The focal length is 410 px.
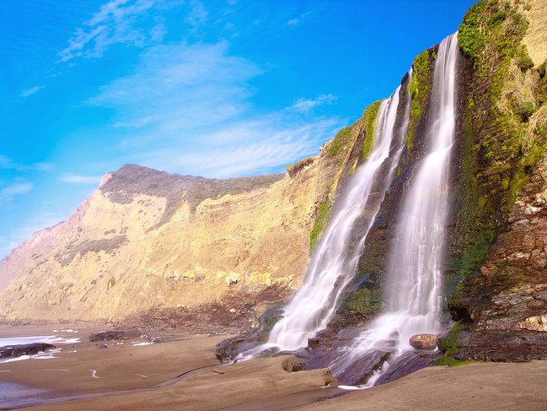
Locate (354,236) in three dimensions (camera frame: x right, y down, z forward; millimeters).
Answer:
(3601, 1388, 18145)

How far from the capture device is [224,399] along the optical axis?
8363 mm

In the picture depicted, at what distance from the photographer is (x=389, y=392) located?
6432 millimetres

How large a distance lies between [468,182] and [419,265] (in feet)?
10.3

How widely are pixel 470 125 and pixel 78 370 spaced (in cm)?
1711

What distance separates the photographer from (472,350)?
7687 mm

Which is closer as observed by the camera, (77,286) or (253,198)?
(253,198)

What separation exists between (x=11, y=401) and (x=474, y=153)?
15.6 metres

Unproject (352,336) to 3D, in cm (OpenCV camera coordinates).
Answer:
(236, 388, 1212)

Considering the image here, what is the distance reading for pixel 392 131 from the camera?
70.7 feet

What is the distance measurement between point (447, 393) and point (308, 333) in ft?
31.3

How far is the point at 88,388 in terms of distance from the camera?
11806mm

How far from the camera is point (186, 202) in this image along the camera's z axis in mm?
52754

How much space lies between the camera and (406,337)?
1093cm

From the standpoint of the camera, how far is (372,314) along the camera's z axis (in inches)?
514

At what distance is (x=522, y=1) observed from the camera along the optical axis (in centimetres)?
1487

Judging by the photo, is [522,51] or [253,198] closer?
[522,51]

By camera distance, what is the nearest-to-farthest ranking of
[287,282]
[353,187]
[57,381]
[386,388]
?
[386,388] → [57,381] → [353,187] → [287,282]

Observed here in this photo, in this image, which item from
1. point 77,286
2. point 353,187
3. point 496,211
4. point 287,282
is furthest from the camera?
point 77,286

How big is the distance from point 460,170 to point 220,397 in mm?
10586

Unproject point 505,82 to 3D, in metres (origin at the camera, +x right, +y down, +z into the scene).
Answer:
(7.87, -4.18, 13.83)

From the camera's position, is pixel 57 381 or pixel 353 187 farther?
pixel 353 187

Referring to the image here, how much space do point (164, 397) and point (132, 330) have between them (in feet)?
80.4
